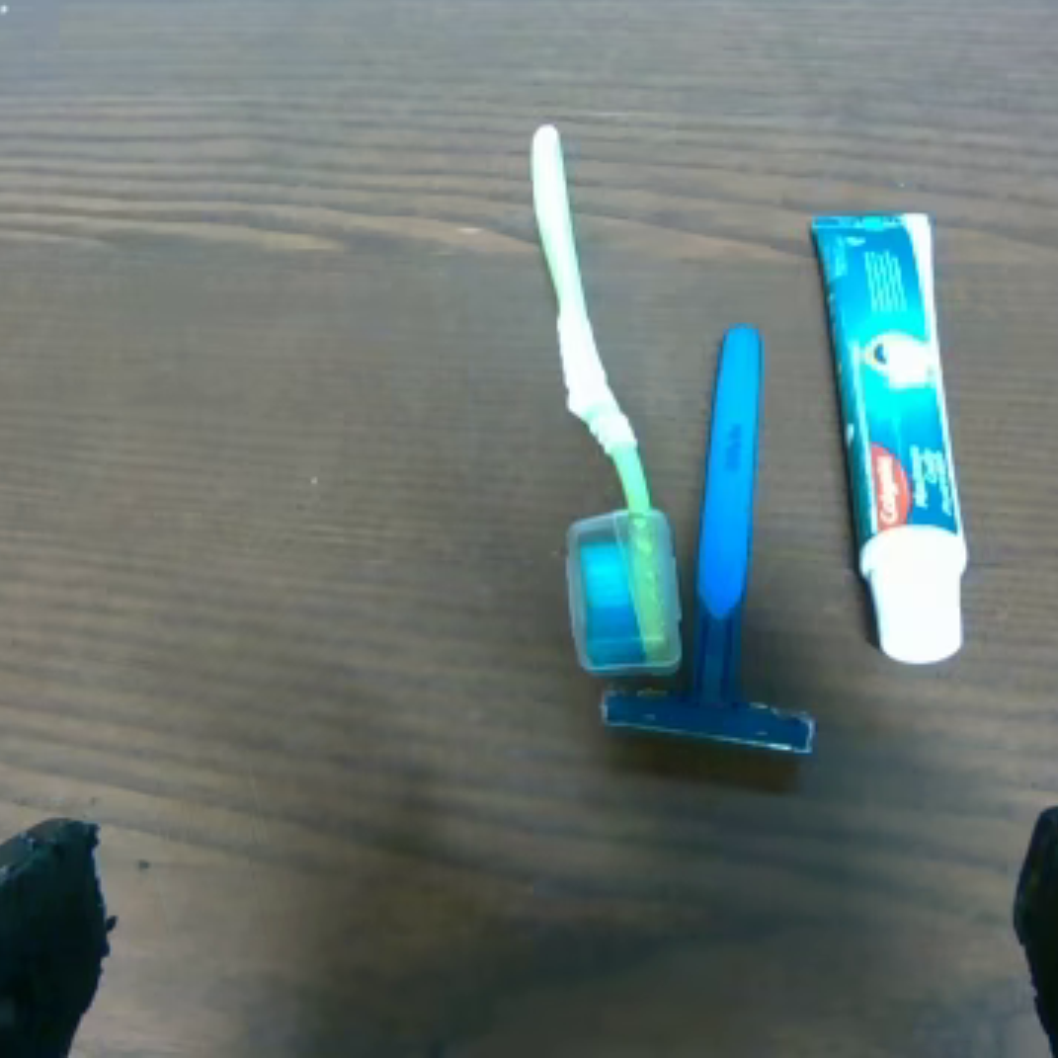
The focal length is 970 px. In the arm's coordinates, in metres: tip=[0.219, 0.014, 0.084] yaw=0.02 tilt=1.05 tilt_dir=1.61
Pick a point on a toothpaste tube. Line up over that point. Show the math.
Toothpaste tube: pixel (890, 422)
Going straight down, the gripper lands at: (551, 1008)
Gap right in the picture ≈ 0.077 m
Gap up in the picture ≈ 0.117 m
Picture right, in the arm's axes = (cos(yaw), sin(yaw)) = (cos(0.02), sin(0.02)) = (1.000, 0.020)
Picture up, in the arm's axes = (-sin(yaw), cos(yaw)) = (-0.020, 1.000)
Move = gap right * picture right + gap up * picture up = 0.077 * (1.000, 0.020) + 0.117 * (-0.020, 1.000) = (0.075, 0.119) m
Target = tip + move = (0.219, 0.014) + (0.075, 0.119) = (0.294, 0.133) m
Length of the move = sqrt(0.075^2 + 0.119^2) = 0.141 m
Already lined up (within 0.02 m)? 0.141 >= 0.02, so no
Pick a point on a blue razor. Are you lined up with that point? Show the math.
Blue razor: pixel (724, 555)
Going straight down, the gripper lands at: (551, 1008)
Gap right in the picture ≈ 0.039 m
Gap up in the picture ≈ 0.089 m
Picture right, in the arm's axes = (cos(yaw), sin(yaw)) = (cos(0.02), sin(0.02)) = (1.000, 0.020)
Picture up, in the arm's axes = (-sin(yaw), cos(yaw)) = (-0.020, 1.000)
Move = gap right * picture right + gap up * picture up = 0.039 * (1.000, 0.020) + 0.089 * (-0.020, 1.000) = (0.037, 0.090) m
Target = tip + move = (0.219, 0.014) + (0.037, 0.090) = (0.256, 0.104) m
Length of the move = sqrt(0.037^2 + 0.090^2) = 0.097 m
Lined up (within 0.02 m)? 0.097 >= 0.02, so no
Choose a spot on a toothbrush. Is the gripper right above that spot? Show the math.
Toothbrush: pixel (582, 366)
Going straight down, the gripper lands at: (551, 1008)
Gap right in the picture ≈ 0.008 m
Gap up in the picture ≈ 0.154 m
Picture right, in the arm's axes = (cos(yaw), sin(yaw)) = (cos(0.02), sin(0.02)) = (1.000, 0.020)
Picture up, in the arm's axes = (-sin(yaw), cos(yaw)) = (-0.020, 1.000)
Move = gap right * picture right + gap up * picture up = 0.008 * (1.000, 0.020) + 0.154 * (-0.020, 1.000) = (0.005, 0.154) m
Target = tip + move = (0.219, 0.014) + (0.005, 0.154) = (0.224, 0.168) m
Length of the move = sqrt(0.005^2 + 0.154^2) = 0.154 m
Lined up (within 0.02 m)? 0.154 >= 0.02, so no
